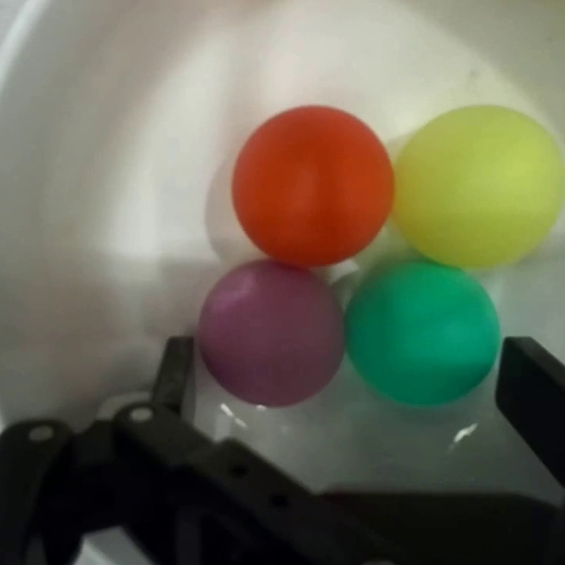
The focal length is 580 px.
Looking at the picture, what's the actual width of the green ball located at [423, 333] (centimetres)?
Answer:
Around 4.0 cm across.
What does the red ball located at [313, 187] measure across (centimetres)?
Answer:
About 3.9 cm, judging by the image.
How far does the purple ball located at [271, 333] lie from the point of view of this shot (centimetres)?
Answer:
Depth: 14.9 cm.
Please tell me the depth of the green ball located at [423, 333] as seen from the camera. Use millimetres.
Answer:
Approximately 149 mm.
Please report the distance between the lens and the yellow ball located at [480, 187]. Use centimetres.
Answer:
Close to 13.6 cm.
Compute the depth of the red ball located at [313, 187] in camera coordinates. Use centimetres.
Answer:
It's 13.2 cm away.
